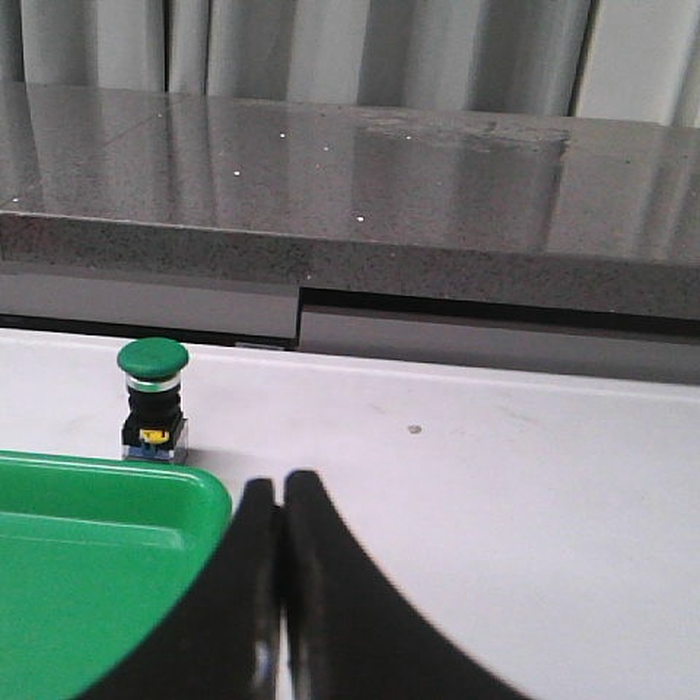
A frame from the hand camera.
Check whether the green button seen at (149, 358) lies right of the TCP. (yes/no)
No
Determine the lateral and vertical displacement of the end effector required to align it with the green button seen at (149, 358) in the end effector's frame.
Left: 7.2 cm, then down: 7.5 cm
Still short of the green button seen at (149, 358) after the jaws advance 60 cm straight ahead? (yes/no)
No
